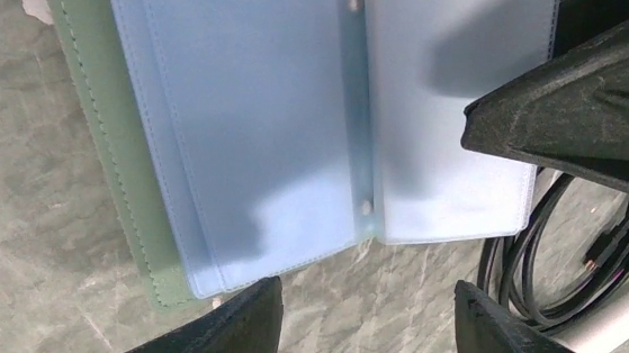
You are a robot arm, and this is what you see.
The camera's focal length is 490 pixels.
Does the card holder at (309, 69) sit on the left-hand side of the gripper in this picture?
yes

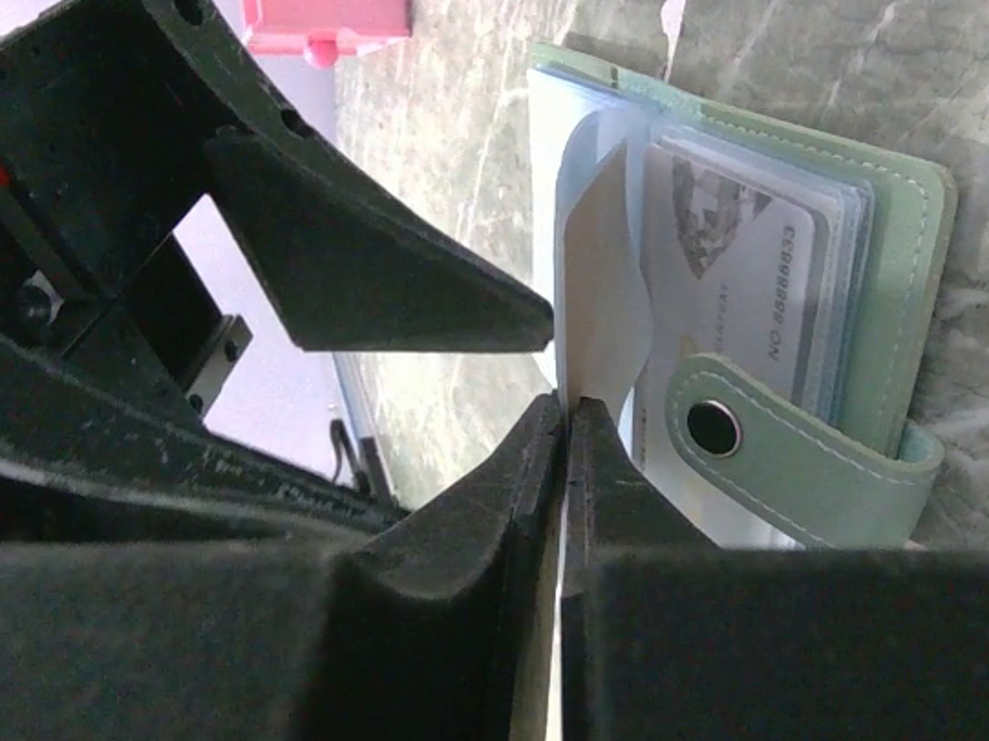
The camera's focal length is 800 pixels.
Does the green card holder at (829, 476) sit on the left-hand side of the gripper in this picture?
no

